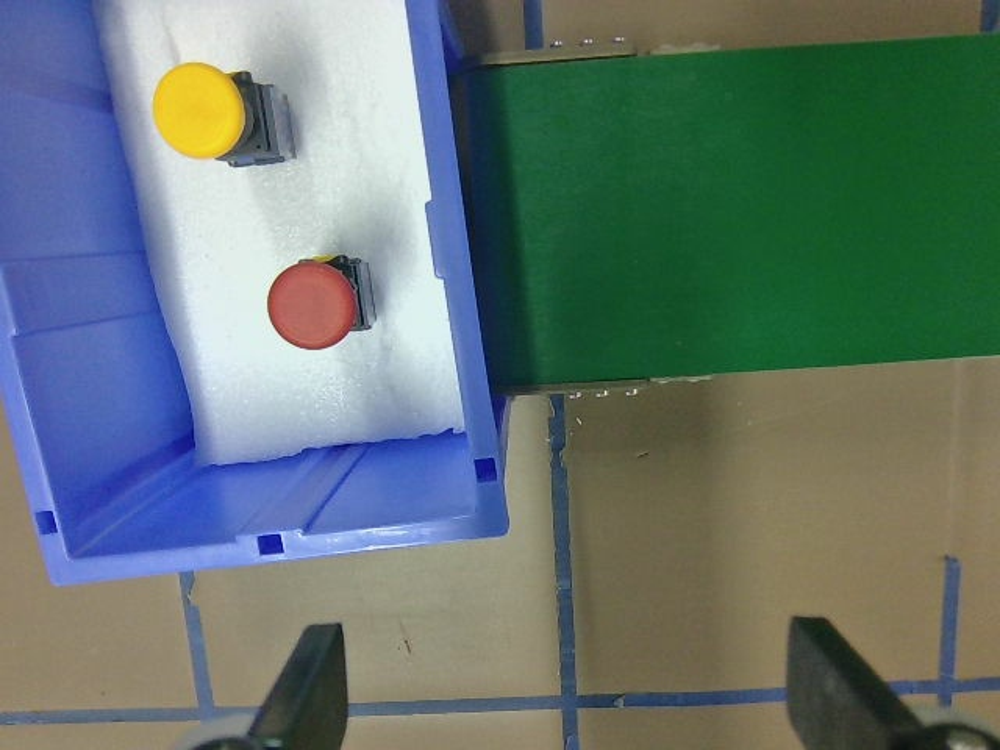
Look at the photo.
(1) With depth held fixed, what translation aligns the gripper with the yellow cap? No need to be exact.
Solution: 0.14 m to the left, 0.15 m up
(2) Determine the left-right offset of the blue plastic bin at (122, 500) from the fingertips. No need to be exact.
Solution: 0.20 m to the left
